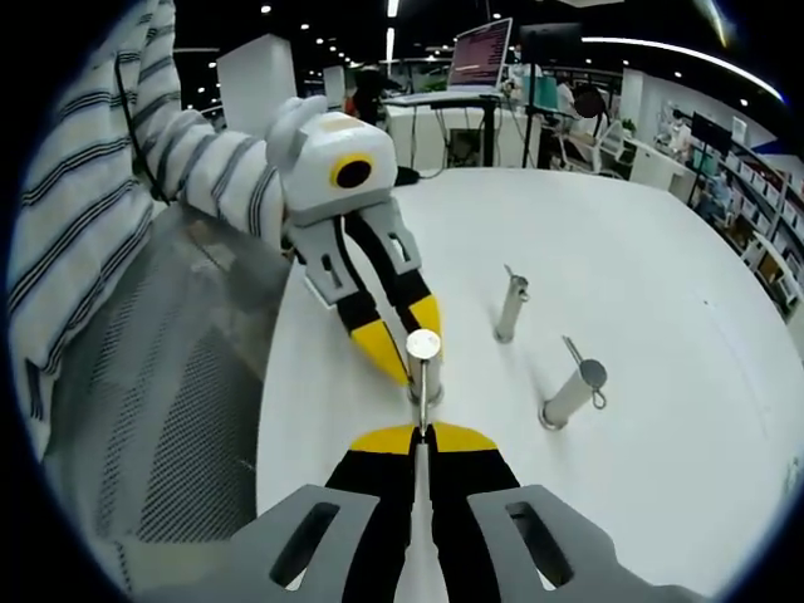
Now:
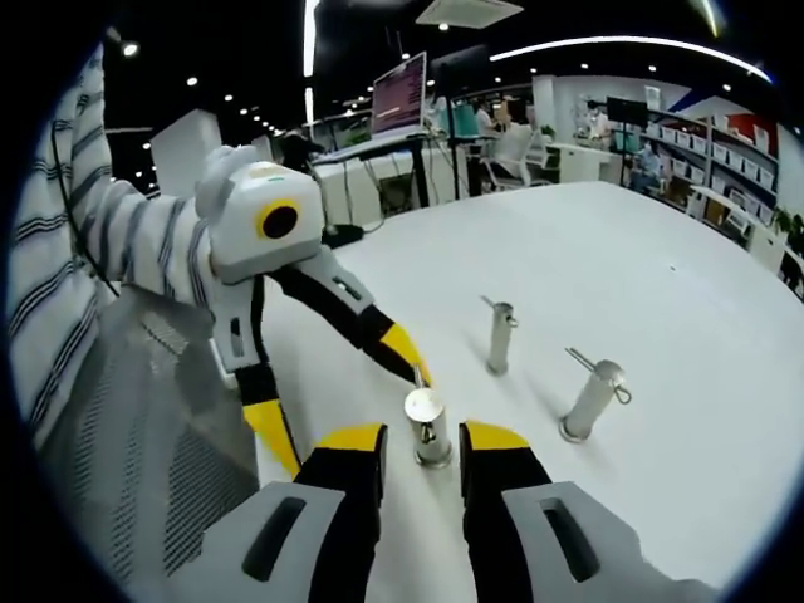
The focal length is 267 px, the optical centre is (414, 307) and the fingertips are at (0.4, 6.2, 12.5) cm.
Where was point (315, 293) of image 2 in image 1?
[369, 239]
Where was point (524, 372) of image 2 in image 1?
[524, 347]
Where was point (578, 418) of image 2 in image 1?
[557, 407]
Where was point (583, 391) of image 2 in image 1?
[568, 382]
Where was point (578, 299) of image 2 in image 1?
[599, 295]
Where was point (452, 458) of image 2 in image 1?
[440, 401]
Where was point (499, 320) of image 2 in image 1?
[513, 292]
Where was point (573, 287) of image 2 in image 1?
[599, 282]
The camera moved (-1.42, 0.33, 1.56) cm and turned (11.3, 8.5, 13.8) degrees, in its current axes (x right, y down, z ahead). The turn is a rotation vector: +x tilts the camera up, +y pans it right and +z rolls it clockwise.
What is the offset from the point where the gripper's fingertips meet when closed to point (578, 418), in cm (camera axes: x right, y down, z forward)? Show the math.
In image 1: (557, 407)
Lens distortion: too large to triangulate
Estimated depth ≈ 13.4 cm
Right of the camera ≈ 10.3 cm
Down from the camera ≈ 7.0 cm
Offset = (right, down, depth) - fingertips = (10.3, 7.0, 13.4) - (0.4, 6.2, 12.5) = (9.9, 0.8, 0.9) cm
If I closed now, would that point be between the fingertips? no
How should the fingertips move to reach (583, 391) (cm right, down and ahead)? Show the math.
In image 1: (568, 382)
Lens distortion: too large to triangulate
Estimated depth ≈ 13.1 cm
Right of the camera ≈ 10.1 cm
Down from the camera ≈ 5.1 cm
Offset = (right, down, depth) - fingertips = (10.1, 5.1, 13.1) - (0.4, 6.2, 12.5) = (9.7, -1.1, 0.6) cm
If I closed now, would that point be between the fingertips? no
